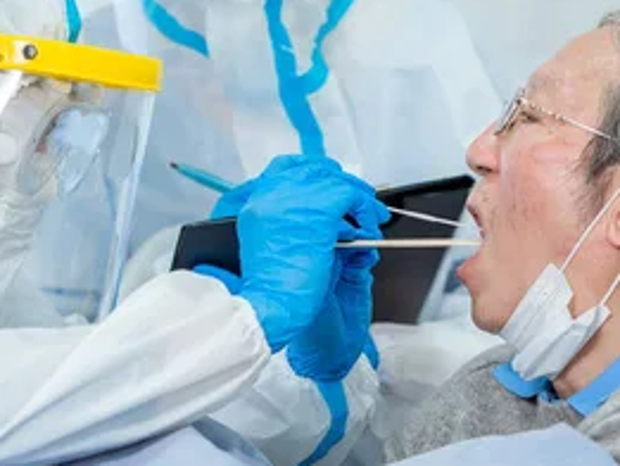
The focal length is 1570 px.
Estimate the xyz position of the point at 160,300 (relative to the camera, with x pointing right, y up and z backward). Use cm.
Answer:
(-13, -6, -133)

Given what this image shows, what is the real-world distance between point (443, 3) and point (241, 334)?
3.16 ft

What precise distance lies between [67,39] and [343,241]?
0.34 meters

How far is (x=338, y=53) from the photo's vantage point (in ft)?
7.00

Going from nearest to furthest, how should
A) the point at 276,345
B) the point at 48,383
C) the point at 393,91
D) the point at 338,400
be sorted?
the point at 48,383, the point at 276,345, the point at 338,400, the point at 393,91

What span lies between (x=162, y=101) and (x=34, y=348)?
2.96ft

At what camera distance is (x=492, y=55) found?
2285 millimetres

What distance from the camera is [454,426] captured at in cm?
159

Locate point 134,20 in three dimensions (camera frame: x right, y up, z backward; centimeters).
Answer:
(-24, 29, -211)

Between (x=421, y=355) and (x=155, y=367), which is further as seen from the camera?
(x=421, y=355)

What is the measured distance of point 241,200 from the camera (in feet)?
5.55

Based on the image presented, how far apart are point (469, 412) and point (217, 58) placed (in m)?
0.71

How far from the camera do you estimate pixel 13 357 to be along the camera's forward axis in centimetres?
128

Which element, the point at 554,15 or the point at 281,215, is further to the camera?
the point at 554,15

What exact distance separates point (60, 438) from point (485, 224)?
48 cm

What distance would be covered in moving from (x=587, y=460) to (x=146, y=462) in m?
0.36

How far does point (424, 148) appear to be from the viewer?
2123 mm

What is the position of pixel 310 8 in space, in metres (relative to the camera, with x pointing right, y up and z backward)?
(0.00, 0.30, -2.11)

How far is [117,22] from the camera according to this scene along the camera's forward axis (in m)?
2.11

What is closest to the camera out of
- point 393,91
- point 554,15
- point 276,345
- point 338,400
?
point 276,345

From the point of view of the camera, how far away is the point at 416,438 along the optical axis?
1.64 metres

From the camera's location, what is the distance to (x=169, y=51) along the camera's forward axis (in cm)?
213

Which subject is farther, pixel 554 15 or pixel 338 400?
pixel 554 15
